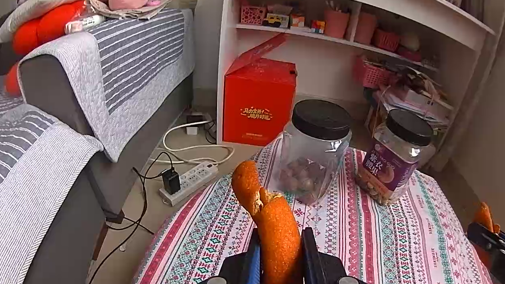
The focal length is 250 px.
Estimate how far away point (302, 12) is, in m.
0.899
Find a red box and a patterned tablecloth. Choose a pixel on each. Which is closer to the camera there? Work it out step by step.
Red box: pixel (259, 106), depth: about 90.3 cm
Patterned tablecloth: pixel (387, 251), depth: about 38.0 cm
Compare the depths: 38.0 < 90.3
Closer: patterned tablecloth
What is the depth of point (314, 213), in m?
0.429
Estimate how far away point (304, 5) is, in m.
0.901
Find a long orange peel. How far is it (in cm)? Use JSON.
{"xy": [275, 231], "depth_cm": 10.5}
